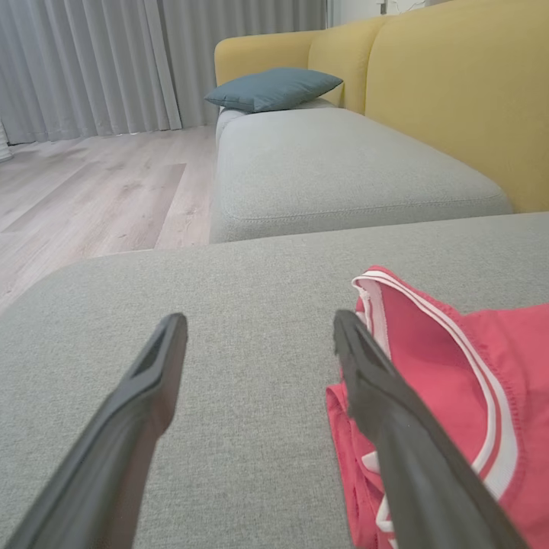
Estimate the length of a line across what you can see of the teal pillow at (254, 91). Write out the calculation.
Actual span ~ 64.9 cm
Opposite edges: (205, 98), (341, 81)
Span in the image = sqrt((341 - 205)**2 + (98 - 81)**2) = 137 px
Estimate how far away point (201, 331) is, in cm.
32.4
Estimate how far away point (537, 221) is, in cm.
46.3
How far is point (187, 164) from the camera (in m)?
2.363
